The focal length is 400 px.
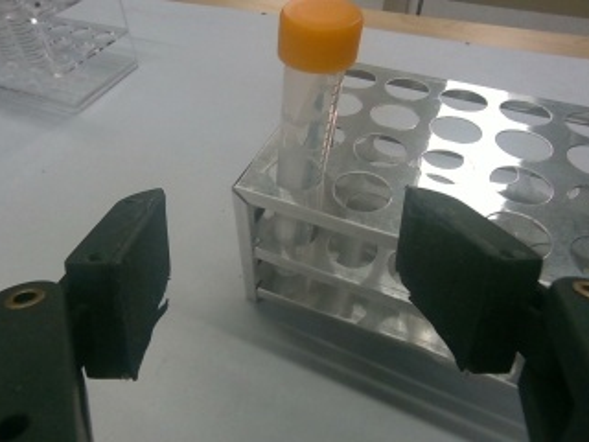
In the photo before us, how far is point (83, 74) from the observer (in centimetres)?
30.7

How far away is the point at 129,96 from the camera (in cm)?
30.8

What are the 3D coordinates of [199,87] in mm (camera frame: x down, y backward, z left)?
(-109, -319, 77)

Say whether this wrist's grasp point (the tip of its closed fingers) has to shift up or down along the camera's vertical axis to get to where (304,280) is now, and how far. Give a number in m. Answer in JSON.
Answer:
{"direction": "down", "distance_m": 0.020}

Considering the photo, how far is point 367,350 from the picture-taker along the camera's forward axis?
175mm

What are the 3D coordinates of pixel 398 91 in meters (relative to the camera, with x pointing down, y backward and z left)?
(-0.059, -0.188, -0.047)

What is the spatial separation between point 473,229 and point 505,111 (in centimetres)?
11.2

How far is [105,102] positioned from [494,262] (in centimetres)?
31.1

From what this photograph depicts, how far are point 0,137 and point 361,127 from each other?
0.265 metres

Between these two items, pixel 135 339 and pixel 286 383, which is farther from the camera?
pixel 286 383

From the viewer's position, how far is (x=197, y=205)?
9.04 inches

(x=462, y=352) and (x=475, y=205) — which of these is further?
(x=475, y=205)

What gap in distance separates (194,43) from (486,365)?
0.378 meters

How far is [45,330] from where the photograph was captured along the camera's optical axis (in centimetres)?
5.7

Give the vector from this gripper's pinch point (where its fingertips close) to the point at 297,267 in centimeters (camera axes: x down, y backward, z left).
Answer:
(1.2, -4.2, -0.3)

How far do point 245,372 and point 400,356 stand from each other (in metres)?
0.066

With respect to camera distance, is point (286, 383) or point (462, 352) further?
point (286, 383)

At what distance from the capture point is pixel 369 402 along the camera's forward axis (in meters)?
0.161

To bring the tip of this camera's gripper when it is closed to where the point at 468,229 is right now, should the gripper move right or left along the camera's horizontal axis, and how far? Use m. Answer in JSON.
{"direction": "right", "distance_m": 0.036}

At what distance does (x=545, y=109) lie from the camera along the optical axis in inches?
6.71

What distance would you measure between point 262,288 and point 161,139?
15.0cm

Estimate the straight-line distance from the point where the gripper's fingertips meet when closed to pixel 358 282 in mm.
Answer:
46

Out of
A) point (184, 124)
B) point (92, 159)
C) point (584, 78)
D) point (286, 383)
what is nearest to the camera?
point (286, 383)

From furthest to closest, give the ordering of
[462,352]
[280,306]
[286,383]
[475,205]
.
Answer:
[280,306] → [286,383] → [475,205] → [462,352]

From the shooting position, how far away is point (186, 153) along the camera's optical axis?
0.858ft

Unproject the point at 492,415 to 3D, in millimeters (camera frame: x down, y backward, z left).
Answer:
(74, -160, -75)

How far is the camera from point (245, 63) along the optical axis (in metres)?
0.347
